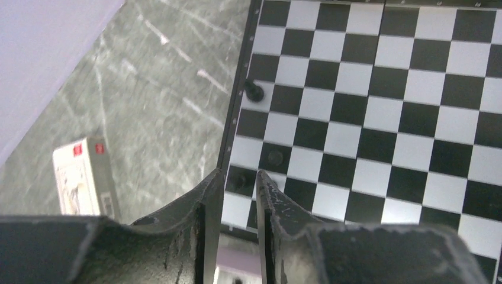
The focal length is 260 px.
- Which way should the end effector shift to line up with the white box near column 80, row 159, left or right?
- left
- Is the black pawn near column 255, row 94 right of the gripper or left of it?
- right
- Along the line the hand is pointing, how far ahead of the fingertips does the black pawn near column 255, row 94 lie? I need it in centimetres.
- 13 centimetres
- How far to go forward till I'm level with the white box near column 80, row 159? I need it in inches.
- 4 inches
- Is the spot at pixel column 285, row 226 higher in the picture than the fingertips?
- no
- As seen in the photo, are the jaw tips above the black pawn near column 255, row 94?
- no
